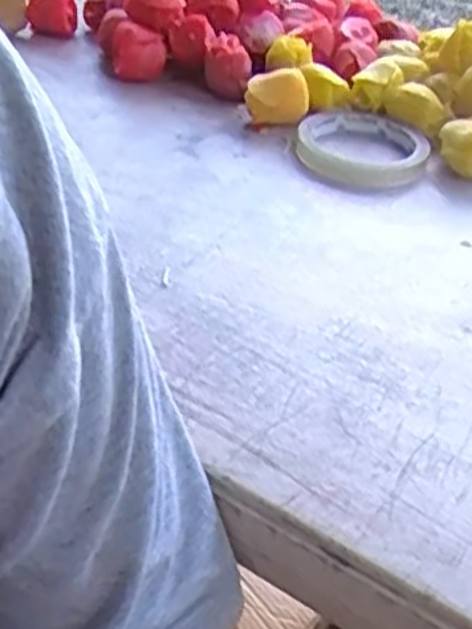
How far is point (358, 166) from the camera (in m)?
0.593
